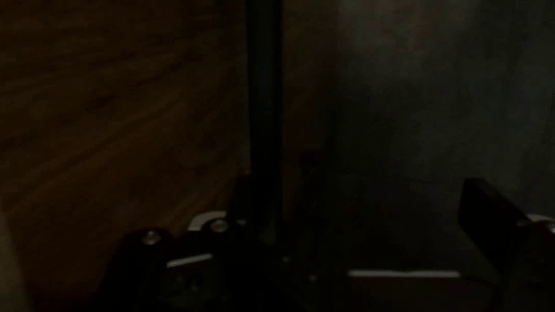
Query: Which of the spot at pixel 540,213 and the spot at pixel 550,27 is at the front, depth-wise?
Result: the spot at pixel 550,27
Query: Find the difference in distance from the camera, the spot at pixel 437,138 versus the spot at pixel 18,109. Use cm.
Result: 77.9 cm
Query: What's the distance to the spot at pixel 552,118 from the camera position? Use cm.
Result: 79.1 cm
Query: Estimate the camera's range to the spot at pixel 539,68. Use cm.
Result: 76.4 cm
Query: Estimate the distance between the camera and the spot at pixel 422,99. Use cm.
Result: 85.4 cm
